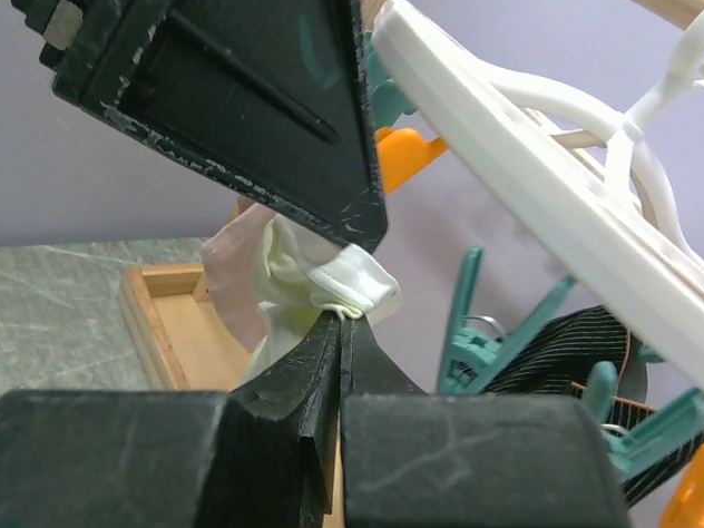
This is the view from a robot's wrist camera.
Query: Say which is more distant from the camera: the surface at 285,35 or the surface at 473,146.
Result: surface at 473,146
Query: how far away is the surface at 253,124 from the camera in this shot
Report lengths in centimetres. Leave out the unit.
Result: 10.4
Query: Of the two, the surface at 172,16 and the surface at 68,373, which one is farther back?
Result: surface at 68,373
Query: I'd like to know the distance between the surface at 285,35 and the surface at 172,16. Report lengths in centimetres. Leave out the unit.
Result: 2.6
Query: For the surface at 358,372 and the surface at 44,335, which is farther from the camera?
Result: surface at 44,335
